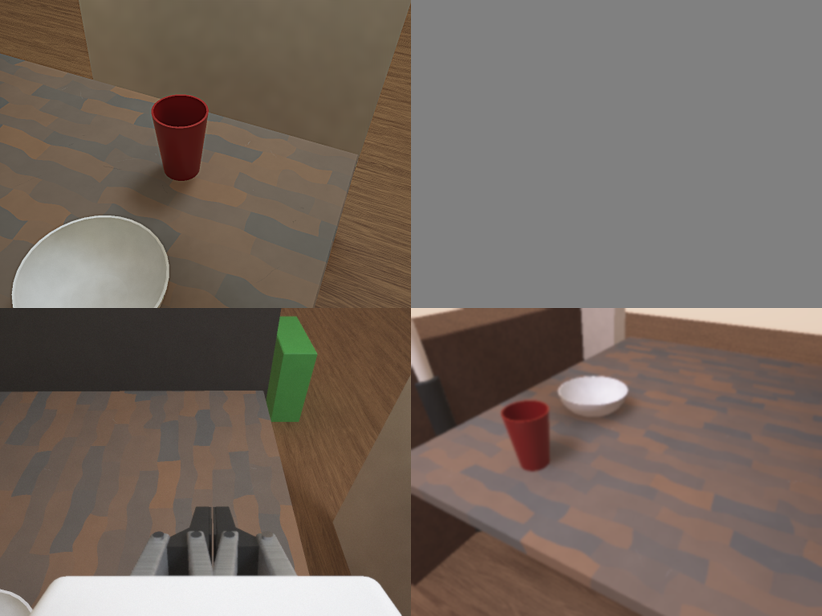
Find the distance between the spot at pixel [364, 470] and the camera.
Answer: Approx. 96.4 cm.
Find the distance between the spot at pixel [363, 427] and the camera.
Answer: Approx. 160.7 cm.
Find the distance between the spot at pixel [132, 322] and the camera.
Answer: Approx. 63.5 cm.
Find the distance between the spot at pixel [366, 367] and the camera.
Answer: Approx. 204.7 cm.
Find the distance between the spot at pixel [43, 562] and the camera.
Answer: Approx. 44.4 cm.
